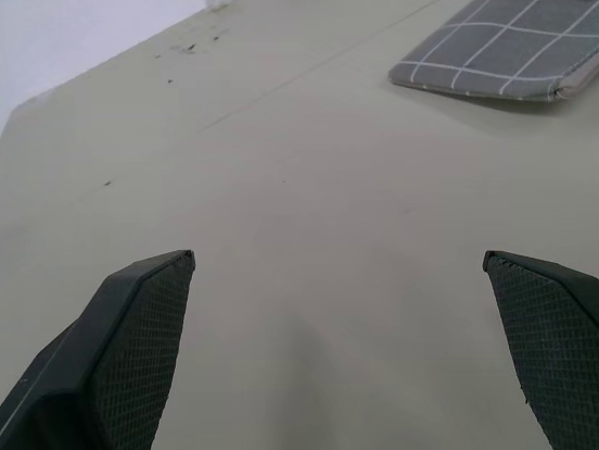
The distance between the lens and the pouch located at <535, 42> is 235 mm.
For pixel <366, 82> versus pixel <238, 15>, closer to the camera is pixel <366, 82>.
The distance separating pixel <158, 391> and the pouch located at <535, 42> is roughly 257 mm.
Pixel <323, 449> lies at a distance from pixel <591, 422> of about 72 mm.
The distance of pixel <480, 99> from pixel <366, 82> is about 84 mm.
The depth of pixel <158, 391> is 78 mm.
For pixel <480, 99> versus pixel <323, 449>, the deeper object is pixel <480, 99>.
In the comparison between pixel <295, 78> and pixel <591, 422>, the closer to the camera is pixel <591, 422>.
